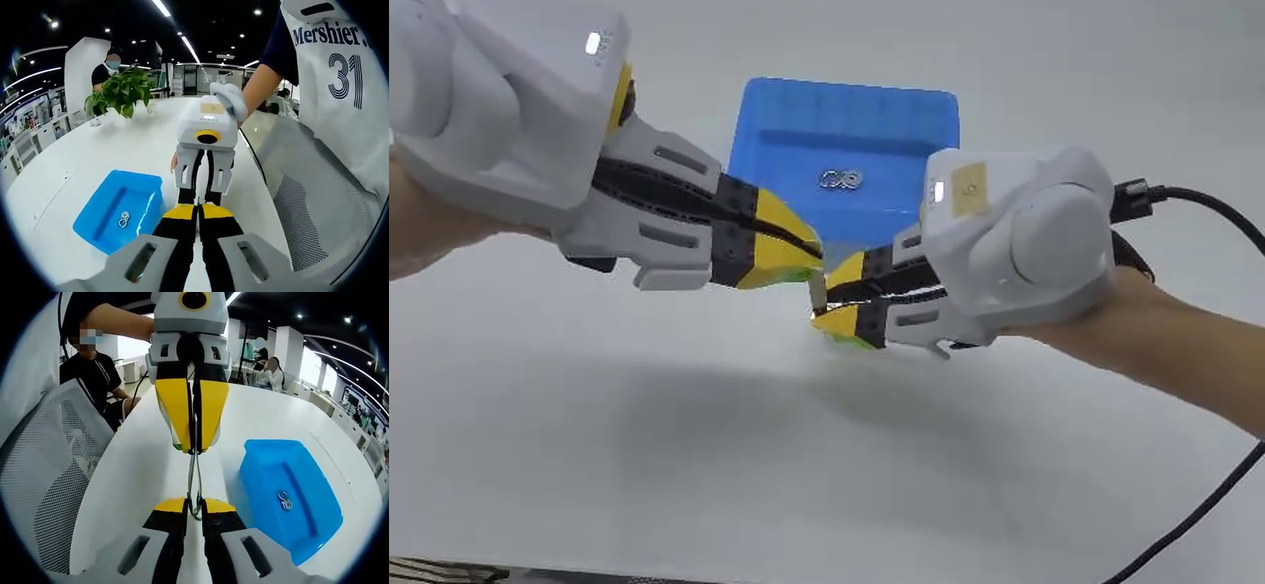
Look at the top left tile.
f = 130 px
Comparing the spot at (206, 115) with the potted plant at (122, 91), the object at greater depth is the potted plant at (122, 91).
The spot at (191, 89) lies at roughly 5666 mm from the camera.
Comparing the spot at (142, 188) and the spot at (128, 222), the more distant object is the spot at (142, 188).
